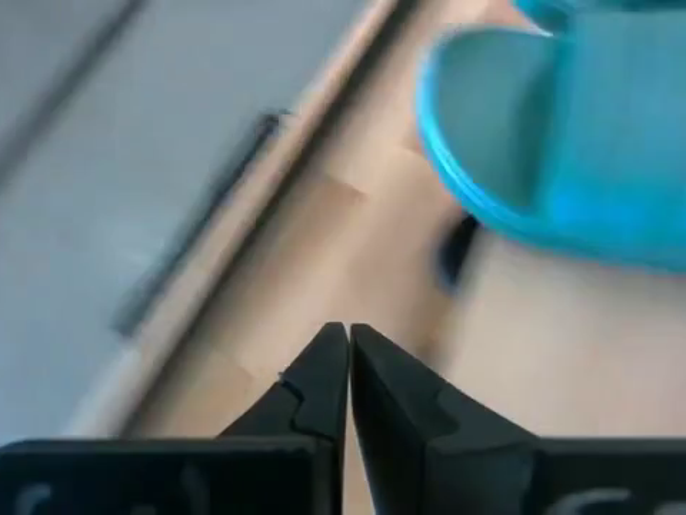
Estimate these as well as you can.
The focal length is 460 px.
- depth of the spot at (538, 365): 34.1 cm
- camera-to-spot at (276, 223) distance: 38.1 cm
- the spot at (242, 318) depth: 36.1 cm
- the spot at (363, 200) depth from viewpoint: 38.2 cm
- d(the spot at (670, 392), the spot at (276, 223)): 30.8 cm
- the spot at (395, 36) z distance from camera: 42.7 cm
- the spot at (486, 273) depth from viewpoint: 36.0 cm
- true distance the spot at (486, 273) to the spot at (395, 36): 23.3 cm
